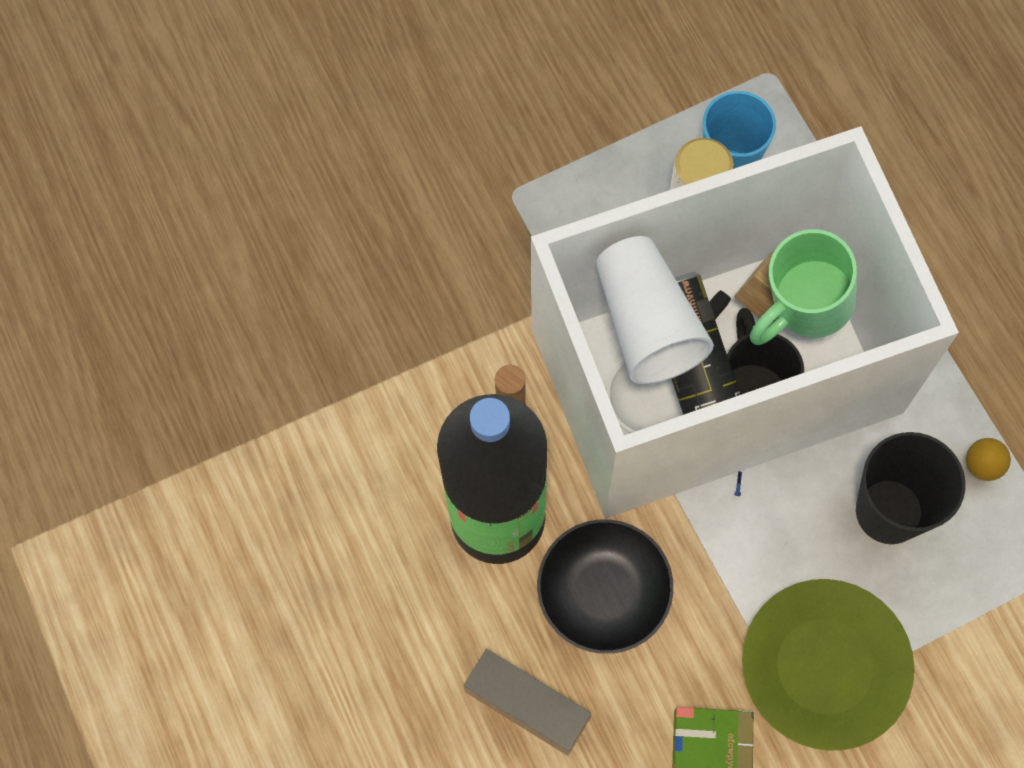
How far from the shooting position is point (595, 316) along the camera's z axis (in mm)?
1624

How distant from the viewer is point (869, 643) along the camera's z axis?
1519 mm

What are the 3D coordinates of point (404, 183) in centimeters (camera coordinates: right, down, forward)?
(-16.6, -31.0, 261.8)

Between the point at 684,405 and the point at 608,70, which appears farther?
the point at 608,70

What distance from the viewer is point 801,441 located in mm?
1551

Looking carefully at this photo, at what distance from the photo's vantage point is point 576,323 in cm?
139.1

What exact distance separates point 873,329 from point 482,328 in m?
1.05

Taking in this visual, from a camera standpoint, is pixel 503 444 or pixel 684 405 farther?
pixel 684 405

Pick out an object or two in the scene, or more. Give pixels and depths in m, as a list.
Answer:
- ball [988, 459]: 1.538 m
- cup [740, 125]: 1.636 m

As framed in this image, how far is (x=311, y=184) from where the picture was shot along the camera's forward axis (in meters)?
2.62

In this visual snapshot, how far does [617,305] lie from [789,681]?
37.8cm

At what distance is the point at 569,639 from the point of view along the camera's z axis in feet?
4.94

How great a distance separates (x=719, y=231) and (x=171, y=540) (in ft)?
1.90

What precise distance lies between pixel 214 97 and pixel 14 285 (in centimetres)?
42.8

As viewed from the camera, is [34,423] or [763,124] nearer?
[763,124]

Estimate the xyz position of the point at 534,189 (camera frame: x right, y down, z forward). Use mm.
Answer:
(22, -192, 1672)

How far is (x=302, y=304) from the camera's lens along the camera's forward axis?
255.5cm

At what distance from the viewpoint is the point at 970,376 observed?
2.51 m
